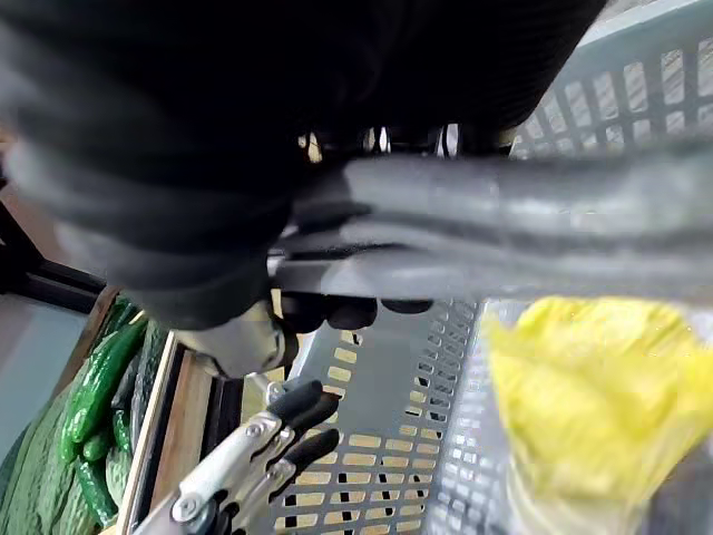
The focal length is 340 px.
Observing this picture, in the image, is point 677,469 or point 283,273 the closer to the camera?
point 283,273

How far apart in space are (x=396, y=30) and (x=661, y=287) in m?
0.076

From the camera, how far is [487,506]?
0.284 m

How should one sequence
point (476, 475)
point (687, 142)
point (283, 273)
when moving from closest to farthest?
1. point (687, 142)
2. point (283, 273)
3. point (476, 475)

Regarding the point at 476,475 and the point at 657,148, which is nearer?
the point at 657,148

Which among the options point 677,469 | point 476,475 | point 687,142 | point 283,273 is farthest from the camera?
point 476,475

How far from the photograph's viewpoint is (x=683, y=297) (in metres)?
0.074

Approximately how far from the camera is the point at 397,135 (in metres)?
0.105

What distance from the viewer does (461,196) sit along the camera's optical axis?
7.5 cm

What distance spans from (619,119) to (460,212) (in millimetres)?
235

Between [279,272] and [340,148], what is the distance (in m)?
0.042

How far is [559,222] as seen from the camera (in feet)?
0.236

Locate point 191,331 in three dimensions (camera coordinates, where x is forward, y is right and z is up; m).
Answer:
(0.085, -0.039, -0.013)

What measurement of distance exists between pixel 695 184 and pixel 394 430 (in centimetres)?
28.4

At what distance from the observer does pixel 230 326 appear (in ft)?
0.284

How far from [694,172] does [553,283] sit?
3.2 cm

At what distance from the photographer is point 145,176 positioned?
0.052 metres

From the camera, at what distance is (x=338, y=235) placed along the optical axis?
91mm

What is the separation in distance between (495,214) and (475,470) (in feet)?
1.003

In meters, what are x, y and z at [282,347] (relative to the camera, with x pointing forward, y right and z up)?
(0.105, -0.020, -0.021)

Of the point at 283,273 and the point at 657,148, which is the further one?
the point at 283,273

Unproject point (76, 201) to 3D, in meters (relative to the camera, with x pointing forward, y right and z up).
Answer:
(0.055, -0.044, 0.013)

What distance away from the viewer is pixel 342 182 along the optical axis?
0.085 m
